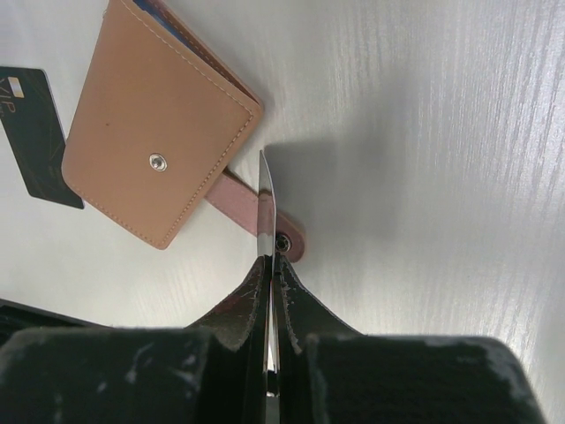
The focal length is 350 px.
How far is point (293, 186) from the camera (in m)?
0.157
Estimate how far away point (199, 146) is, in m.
0.147
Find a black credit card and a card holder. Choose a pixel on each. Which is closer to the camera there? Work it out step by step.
Black credit card: pixel (28, 112), depth ≈ 20.3 cm
Card holder: pixel (165, 115), depth ≈ 14.5 cm
Comparison: 14.5 < 20.3
Closer to the camera: card holder
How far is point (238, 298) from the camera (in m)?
0.095
